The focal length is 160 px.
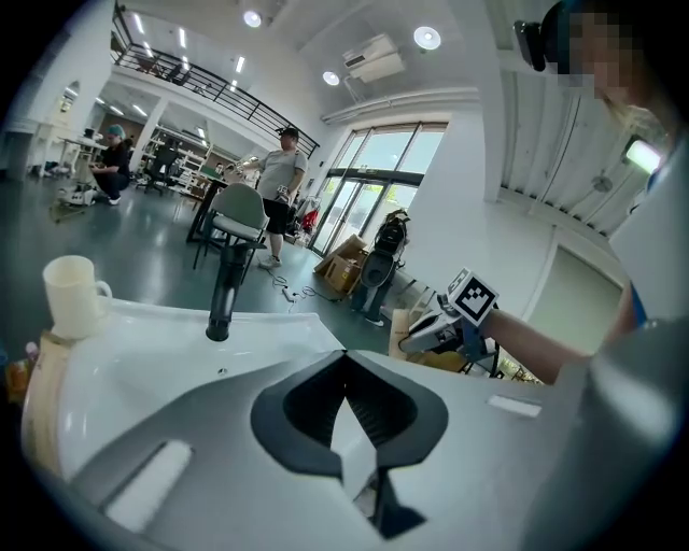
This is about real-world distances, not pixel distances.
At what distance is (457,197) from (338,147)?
4.369 metres

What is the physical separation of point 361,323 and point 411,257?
1.448 metres

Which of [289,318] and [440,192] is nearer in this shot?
[289,318]

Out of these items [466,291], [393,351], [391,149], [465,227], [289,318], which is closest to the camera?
[466,291]

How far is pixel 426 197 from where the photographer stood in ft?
8.347

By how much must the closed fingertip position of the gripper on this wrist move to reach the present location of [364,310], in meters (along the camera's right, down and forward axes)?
(0.278, 0.487, 2.014)

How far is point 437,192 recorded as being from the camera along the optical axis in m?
2.427

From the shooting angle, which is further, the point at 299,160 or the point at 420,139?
the point at 420,139

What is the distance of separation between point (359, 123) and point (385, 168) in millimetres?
2323

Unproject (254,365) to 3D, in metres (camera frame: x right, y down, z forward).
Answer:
(-0.175, 0.189, 0.271)

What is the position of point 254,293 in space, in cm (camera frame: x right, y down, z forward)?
(-77.2, 20.3, 131.2)

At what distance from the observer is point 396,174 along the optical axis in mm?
3293

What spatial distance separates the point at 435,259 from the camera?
91.66 inches

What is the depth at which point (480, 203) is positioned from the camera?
1.941 m

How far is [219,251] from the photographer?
1.619 meters

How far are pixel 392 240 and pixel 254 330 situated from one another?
1.758 m

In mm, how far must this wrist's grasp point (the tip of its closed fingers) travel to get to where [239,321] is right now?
327

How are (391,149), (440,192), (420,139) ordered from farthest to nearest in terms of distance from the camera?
(391,149), (420,139), (440,192)

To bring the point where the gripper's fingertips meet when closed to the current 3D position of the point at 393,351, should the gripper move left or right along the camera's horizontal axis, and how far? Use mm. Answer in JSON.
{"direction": "right", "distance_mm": 87}

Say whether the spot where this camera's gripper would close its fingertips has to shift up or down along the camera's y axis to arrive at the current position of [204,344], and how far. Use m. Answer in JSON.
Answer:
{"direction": "down", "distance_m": 0.082}

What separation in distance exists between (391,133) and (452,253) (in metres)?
3.946

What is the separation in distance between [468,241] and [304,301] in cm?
241.2

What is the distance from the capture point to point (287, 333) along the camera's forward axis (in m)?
0.392

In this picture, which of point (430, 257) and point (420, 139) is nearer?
point (430, 257)

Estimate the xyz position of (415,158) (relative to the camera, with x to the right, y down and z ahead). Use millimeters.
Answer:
(1658, -2572, 3129)

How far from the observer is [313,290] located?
2080 millimetres

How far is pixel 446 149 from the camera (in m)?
2.367
